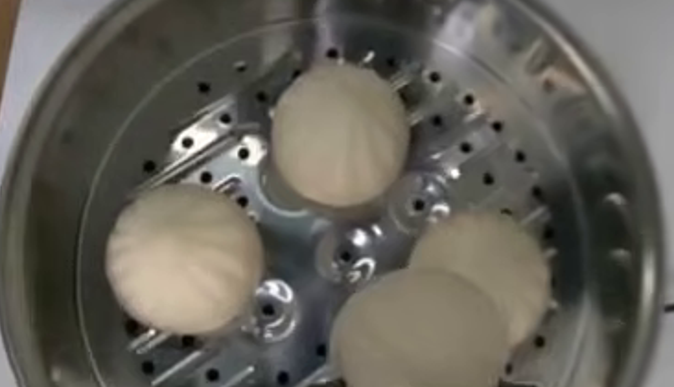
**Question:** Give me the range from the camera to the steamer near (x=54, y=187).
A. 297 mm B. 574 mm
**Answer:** A

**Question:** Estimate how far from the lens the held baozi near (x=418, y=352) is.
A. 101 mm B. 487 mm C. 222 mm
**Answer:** C

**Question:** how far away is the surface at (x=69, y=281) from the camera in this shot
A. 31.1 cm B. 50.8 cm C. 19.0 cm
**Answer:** A

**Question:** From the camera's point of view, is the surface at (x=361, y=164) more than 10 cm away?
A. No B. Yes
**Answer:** B

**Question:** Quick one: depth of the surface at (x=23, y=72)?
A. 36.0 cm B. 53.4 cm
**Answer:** B

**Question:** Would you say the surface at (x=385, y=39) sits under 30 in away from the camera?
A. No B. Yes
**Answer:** B

